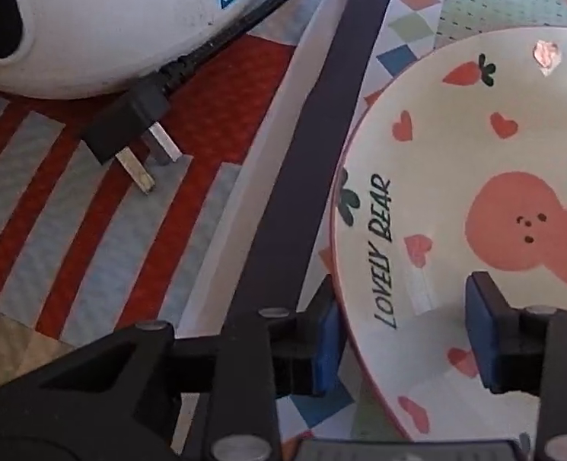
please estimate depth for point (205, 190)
0.220 metres
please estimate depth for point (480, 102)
0.187 metres
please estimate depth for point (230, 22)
0.231 metres
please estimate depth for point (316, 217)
0.207 metres
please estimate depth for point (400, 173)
0.174 metres
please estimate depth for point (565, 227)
0.175 metres
